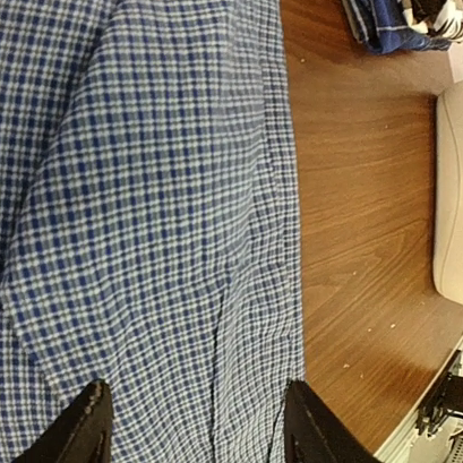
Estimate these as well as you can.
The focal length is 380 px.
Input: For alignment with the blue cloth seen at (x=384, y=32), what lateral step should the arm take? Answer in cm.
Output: right by 17.5
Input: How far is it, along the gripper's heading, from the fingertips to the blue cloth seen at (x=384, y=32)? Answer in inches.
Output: 11.1
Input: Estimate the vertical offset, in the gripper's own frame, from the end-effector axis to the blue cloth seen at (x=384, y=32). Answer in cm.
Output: up by 10.8
